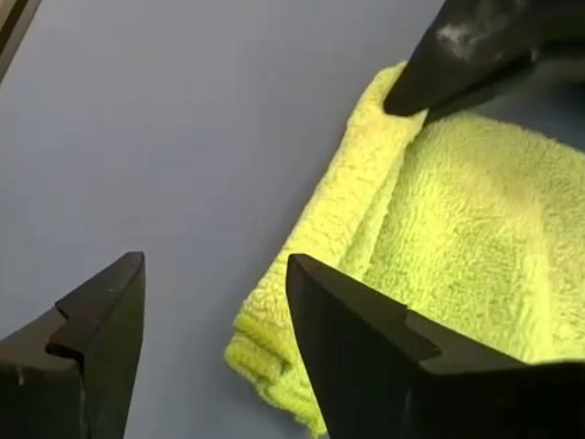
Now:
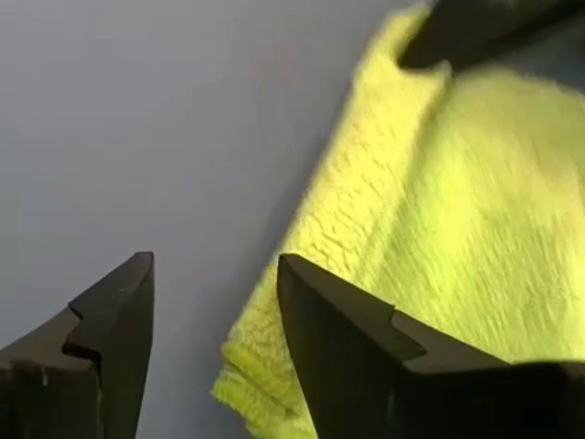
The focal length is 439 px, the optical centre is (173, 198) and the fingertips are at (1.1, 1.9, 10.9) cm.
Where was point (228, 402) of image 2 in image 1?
[237, 366]
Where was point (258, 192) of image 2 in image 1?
[268, 202]
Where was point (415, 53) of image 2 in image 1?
[392, 99]
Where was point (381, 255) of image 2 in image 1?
[367, 258]
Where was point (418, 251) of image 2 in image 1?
[398, 256]
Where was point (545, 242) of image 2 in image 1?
[507, 250]
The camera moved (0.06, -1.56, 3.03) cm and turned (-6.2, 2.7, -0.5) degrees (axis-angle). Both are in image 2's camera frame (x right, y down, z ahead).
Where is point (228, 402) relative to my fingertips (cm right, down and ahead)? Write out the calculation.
Match in image 1: (237, 366)
Lens distortion: small
Without the rotation = (237, 366) rotated by (6.2, -2.7, 0.5) degrees = (213, 313)
Disparity in y = 313 - 402 = -89 px
Pixels from centre = 313 - 198 = 115 px
Depth = (focal length * move down - pixels from centre * move ahead) / disparity = (439 * (-1.56) - 115 * 3.03) / (-89) = (-684.84 - 348.45) / (-89) = -1033.29 / (-89) = 11.6 cm
Right of the camera = (x - centre x) * depth / focal length = (228 - 173) * 11.6 / 439 = 1.5 cm
Down from the camera = (y - centre y) * depth / focal length = (402 - 198) * 11.6 / 439 = 5.4 cm
Offset = (right, down, depth) - fingertips = (1.5, 5.4, 11.6) - (1.1, 1.9, 10.9) = (0.4, 3.5, 0.7) cm
Between the fingers? no
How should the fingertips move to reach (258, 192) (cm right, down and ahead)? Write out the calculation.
Match in image 1: (268, 202)
Lens distortion: small
Without the rotation = (268, 202) rotated by (6.2, -2.7, 0.5) degrees = (247, 155)
Disparity in y = 155 - 192 = -37 px
Pixels from centre = 155 - 198 = -43 px
Depth = (focal length * move down - pixels from centre * move ahead) / disparity = (439 * (-1.56) - (-43) * 3.03) / (-37) = (-684.84 - (-130.29)) / (-37) = -554.55 / (-37) = 15.0 cm
Right of the camera = (x - centre x) * depth / focal length = (258 - 173) * 15.0 / 439 = 2.9 cm
Down from the camera = (y - centre y) * depth / focal length = (192 - 198) * 15.0 / 439 = -0.2 cm
Offset = (right, down, depth) - fingertips = (2.9, -0.2, 15.0) - (1.1, 1.9, 10.9) = (1.8, -2.1, 4.1) cm
Between the fingers? no
